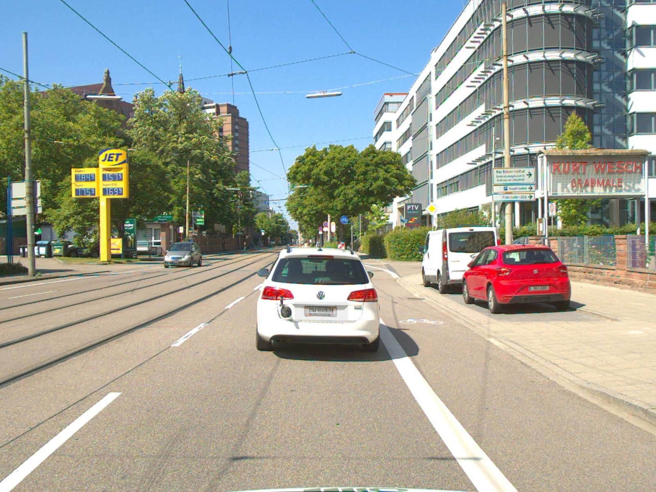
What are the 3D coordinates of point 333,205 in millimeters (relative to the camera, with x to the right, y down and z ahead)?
(394, -3054, 51853)

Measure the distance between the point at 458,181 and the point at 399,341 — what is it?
5365 cm

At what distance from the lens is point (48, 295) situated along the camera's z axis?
19.8 meters

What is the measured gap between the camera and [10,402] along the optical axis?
6300 mm

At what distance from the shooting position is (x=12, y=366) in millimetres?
8300

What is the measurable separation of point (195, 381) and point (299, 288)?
175 centimetres

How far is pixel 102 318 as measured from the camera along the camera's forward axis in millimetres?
13507

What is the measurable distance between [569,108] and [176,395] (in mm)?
46090

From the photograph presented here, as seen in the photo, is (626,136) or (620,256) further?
(626,136)

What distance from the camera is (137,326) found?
11.9 metres

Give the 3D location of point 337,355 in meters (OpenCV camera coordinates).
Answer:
(0.13, 1.42, 9.00)

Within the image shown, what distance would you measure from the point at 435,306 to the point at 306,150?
40128 millimetres

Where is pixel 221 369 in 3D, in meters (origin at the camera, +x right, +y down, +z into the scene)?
(-1.28, 1.40, 7.90)

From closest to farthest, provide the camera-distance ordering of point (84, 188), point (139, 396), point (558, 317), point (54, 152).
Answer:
point (139, 396) < point (558, 317) < point (84, 188) < point (54, 152)

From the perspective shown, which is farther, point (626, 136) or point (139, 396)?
point (626, 136)

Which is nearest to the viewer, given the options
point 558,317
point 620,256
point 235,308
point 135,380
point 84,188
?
point 135,380

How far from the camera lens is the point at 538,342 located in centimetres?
1010

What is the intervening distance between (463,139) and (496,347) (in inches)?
2046

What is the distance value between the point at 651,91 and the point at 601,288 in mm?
38880

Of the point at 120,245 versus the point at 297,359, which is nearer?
the point at 297,359

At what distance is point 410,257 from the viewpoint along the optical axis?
44.4 meters

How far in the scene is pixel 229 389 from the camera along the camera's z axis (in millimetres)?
6750

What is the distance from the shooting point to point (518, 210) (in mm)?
48958
